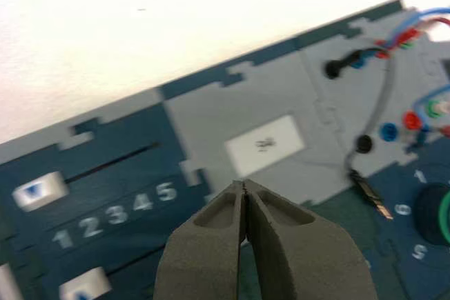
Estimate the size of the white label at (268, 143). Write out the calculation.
Actual size ≈ 5.0 cm
Opposite edges: (231, 161), (297, 130)
Size in the image = √((297 - 231)² + (161 - 130)²) = 73 px
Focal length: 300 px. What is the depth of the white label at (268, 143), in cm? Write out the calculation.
Depth = focal length · actual size / size in the image = 300 · 5.0 / 73 = 20.5 cm
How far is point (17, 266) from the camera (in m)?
0.15
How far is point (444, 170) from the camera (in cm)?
22.4
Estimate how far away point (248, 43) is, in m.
0.29
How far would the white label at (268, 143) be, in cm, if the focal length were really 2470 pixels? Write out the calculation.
Depth = focal length · actual size / size in the image = 2470 · 5.0 / 73 = 169.2 cm
